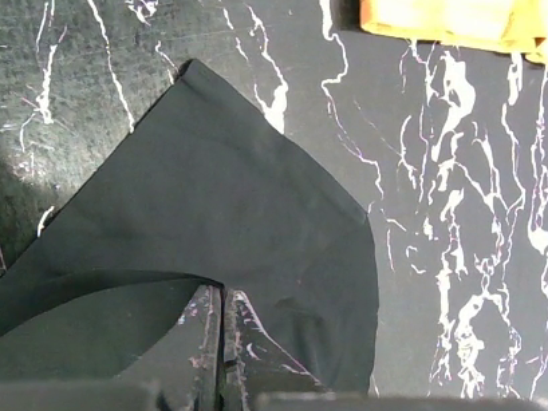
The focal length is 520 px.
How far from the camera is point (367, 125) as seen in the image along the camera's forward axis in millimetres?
271

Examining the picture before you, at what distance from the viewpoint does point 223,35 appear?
0.22m

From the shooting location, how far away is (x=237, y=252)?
236mm

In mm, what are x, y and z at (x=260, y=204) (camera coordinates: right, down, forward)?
(-6, 0, 240)

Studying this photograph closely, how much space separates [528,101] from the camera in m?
0.34

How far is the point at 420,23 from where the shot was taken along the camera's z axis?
269 millimetres

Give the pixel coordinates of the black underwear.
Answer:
[244, 198]

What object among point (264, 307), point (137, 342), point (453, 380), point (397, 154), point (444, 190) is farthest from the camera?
point (453, 380)

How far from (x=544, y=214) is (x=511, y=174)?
53 mm

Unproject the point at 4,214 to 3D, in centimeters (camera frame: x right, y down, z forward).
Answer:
(-9.7, 0.3, 18.0)

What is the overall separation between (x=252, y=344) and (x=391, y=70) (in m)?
0.21

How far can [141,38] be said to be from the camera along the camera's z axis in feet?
0.66

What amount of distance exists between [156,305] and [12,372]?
6.1 centimetres

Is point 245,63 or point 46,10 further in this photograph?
point 245,63

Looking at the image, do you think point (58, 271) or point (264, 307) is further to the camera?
point (264, 307)

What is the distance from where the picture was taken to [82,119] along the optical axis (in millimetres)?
191

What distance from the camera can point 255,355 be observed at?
0.09m

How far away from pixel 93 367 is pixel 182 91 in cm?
11.9
